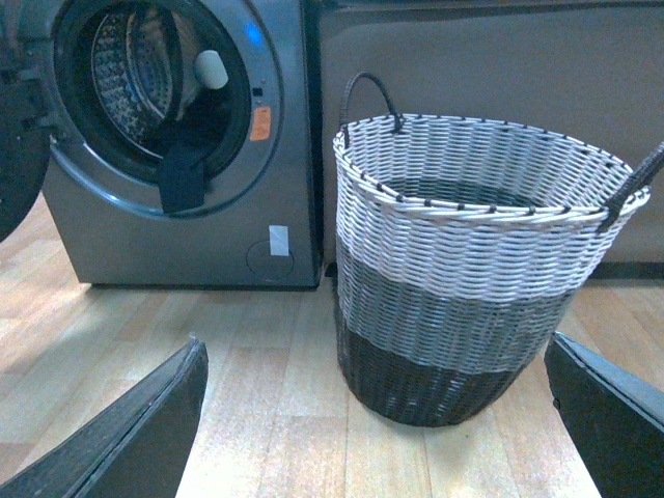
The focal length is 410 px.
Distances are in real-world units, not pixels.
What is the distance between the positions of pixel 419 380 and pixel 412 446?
136mm

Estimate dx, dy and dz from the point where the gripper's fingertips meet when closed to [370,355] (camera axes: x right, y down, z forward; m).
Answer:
(0.054, 0.141, 0.564)

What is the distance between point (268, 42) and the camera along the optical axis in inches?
27.95

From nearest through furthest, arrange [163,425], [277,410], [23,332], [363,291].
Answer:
[163,425]
[363,291]
[277,410]
[23,332]

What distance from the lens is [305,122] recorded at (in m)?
0.780

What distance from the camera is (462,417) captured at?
68.9 cm

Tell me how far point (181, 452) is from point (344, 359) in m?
0.684

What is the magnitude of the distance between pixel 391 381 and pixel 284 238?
384mm

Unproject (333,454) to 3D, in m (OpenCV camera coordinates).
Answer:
(0.002, 0.324, 0.662)

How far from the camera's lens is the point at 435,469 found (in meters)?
0.646

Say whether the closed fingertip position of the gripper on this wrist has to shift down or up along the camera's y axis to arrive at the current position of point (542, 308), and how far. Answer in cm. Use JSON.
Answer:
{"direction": "down", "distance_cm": 5.0}

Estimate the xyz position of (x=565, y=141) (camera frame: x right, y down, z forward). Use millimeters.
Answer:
(394, -190, 691)

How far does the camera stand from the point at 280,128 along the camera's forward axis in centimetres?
78.1

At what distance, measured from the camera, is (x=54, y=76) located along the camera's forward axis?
0.749 meters

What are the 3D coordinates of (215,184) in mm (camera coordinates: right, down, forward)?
(-239, -143, 844)

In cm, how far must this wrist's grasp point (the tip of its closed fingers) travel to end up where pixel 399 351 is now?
54.6

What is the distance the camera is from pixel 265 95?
0.753 meters

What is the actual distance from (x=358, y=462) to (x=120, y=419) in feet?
2.180

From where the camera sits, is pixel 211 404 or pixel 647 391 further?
pixel 211 404

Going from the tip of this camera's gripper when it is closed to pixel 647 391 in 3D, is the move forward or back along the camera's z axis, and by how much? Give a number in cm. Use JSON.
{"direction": "back", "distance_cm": 2.0}

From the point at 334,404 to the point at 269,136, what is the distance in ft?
1.689

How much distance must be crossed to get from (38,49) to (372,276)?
72.1 centimetres

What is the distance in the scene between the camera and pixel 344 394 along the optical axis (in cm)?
77.9

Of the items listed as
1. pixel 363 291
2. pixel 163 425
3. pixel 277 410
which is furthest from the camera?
pixel 277 410

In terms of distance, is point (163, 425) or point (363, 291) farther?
point (363, 291)

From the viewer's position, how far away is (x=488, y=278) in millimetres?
510
